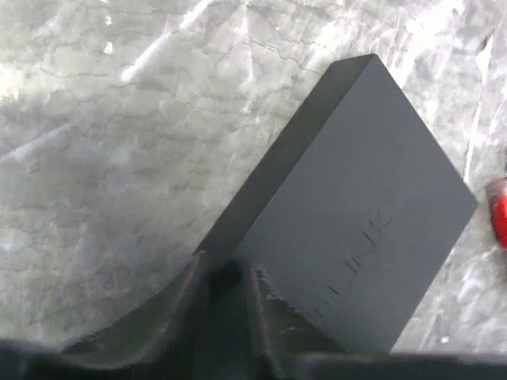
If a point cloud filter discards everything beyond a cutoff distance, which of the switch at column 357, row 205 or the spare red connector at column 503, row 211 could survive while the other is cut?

the switch

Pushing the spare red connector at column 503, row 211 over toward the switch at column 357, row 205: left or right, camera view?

left

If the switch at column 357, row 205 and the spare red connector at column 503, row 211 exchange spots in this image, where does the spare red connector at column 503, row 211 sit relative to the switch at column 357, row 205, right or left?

left

